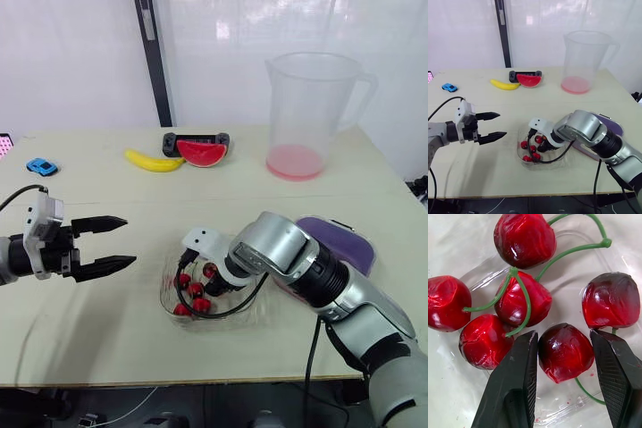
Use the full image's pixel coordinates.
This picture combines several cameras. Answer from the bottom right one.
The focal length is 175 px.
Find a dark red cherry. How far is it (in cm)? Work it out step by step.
Pixel: (565, 352)
Edges: (544, 371), (593, 361)
Size in pixels = √((593 − 544)² + (371 − 361)²) = 50 px
True size ≈ 2.8 cm
Distance from the camera = focal length × true size ÷ size in pixels = 175 × 2.8 ÷ 50 = 9.8 cm
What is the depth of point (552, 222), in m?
0.104
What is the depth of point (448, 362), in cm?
12.4
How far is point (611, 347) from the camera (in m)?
0.073
